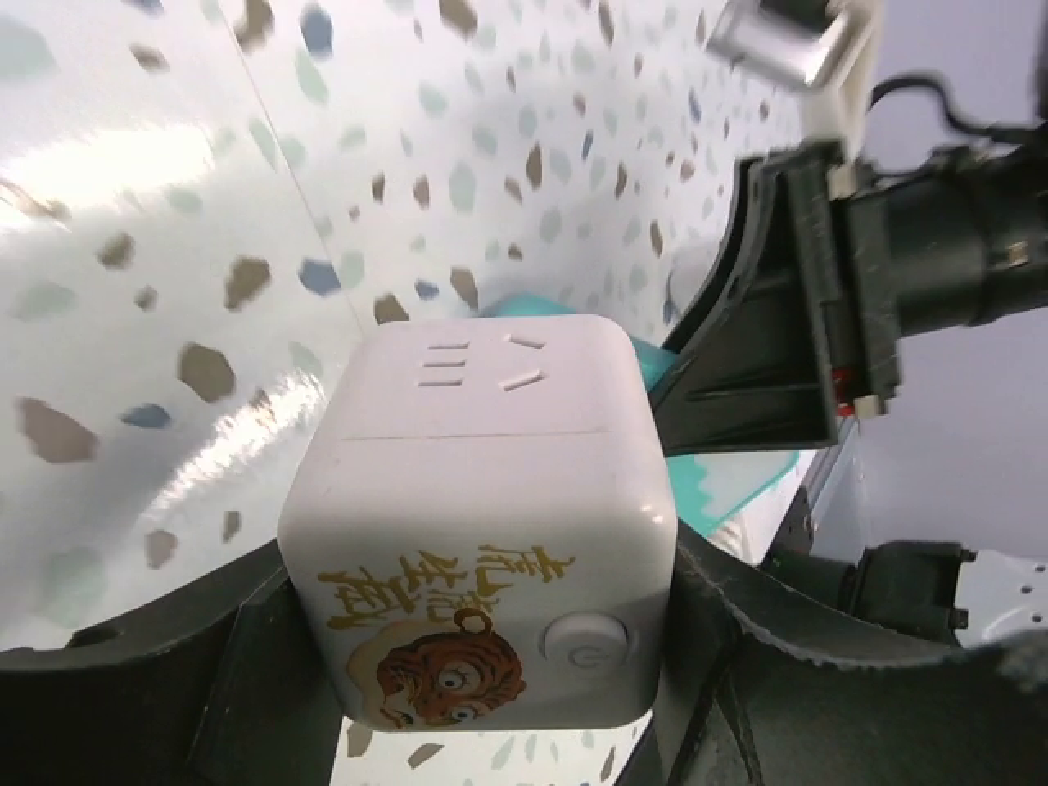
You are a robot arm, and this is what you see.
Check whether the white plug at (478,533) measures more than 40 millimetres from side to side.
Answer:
Yes
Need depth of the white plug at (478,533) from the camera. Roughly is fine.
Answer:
0.08 metres
